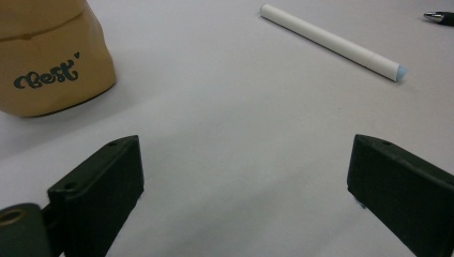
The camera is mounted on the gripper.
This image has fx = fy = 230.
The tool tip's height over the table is 3.6 cm.
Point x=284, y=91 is 0.0 cm above the table.
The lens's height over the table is 13.0 cm.
